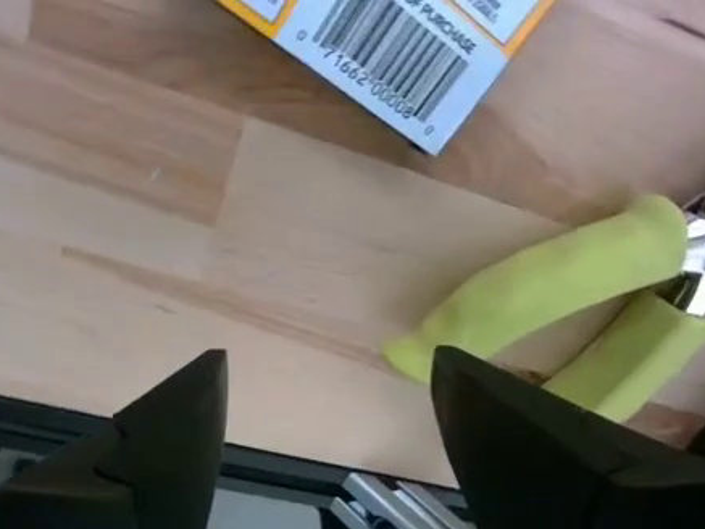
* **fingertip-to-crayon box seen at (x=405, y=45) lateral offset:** 1.1 cm right
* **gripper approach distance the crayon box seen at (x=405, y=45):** 1.6 cm
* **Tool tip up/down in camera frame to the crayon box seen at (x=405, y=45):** up
